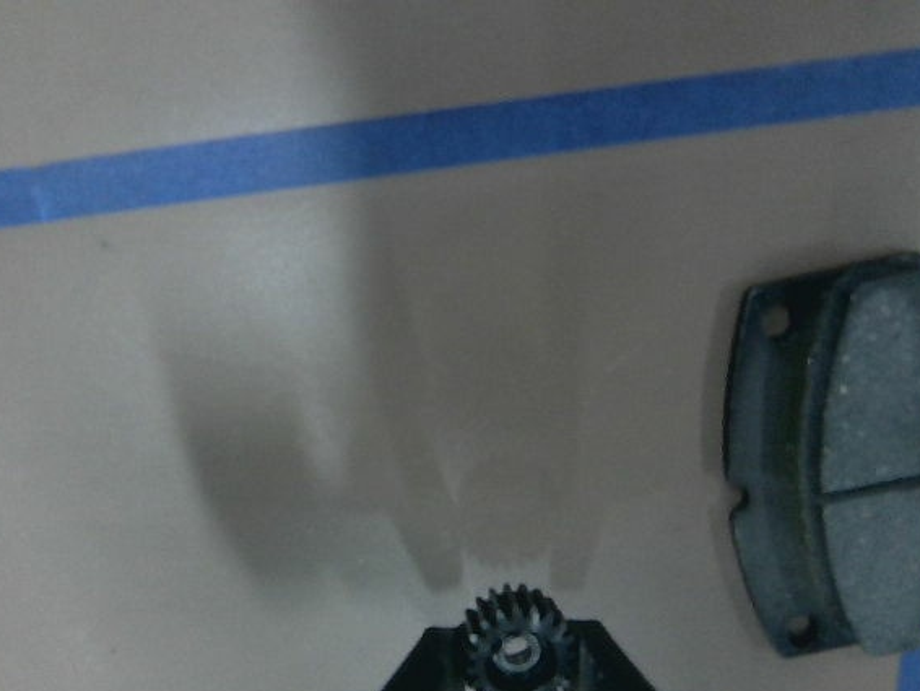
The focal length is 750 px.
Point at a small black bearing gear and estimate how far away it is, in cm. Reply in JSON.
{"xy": [520, 646], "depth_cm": 14.2}
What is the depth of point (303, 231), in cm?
14.0
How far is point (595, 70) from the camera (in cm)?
13.3
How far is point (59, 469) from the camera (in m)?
0.15
